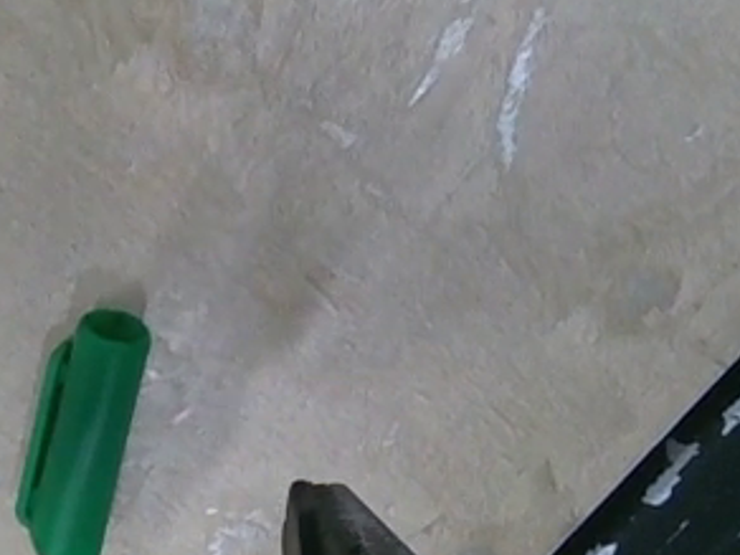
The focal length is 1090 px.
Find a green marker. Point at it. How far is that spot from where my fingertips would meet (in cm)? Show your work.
Where the fingertips would meet: pixel (156, 509), depth ~ 14.8 cm
Green marker: pixel (97, 363), depth ~ 15.5 cm
Forward = object depth - fingertip depth = 15.5 - 14.8 = 0.7 cm
Right of the fingertips ~ -0.9 cm
Down from the fingertips ~ -1.9 cm
Distance = sqrt(forward**2 + right**2 + down**2) = sqrt(0.7**2 + (-0.9)**2 + (-1.9)**2) = 2.2 cm
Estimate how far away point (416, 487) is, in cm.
18.3
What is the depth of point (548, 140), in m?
0.15
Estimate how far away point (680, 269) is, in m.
0.17
